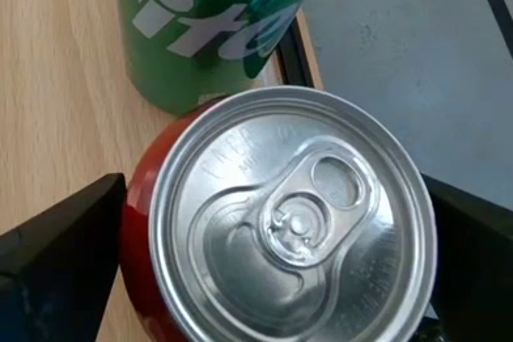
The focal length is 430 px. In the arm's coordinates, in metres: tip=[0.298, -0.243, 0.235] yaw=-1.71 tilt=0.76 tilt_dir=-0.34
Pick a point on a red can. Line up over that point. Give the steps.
Red can: pixel (193, 324)
Where the gripper would land: (258, 198)
Gap right in the image ≈ -0.020 m
Gap up in the image ≈ -0.028 m
Image right, in the arm's axes = (cos(yaw), sin(yaw)) = (cos(-1.71), sin(-1.71)) = (-0.139, -0.990)
Image up, in the arm's axes = (-sin(yaw), cos(yaw)) = (0.990, -0.139)
Move = gap right * image right + gap up * image up = -0.020 * (-0.139, -0.990) + (-0.028) * (0.990, -0.139) = (-0.025, 0.024) m
Goal = tip + move = (0.298, -0.243) + (-0.025, 0.024) = (0.273, -0.219) m
Length of the move = sqrt((-0.025)^2 + 0.024^2) = 0.035 m
Already lined up (within 0.02 m)? 0.035 >= 0.02, so no
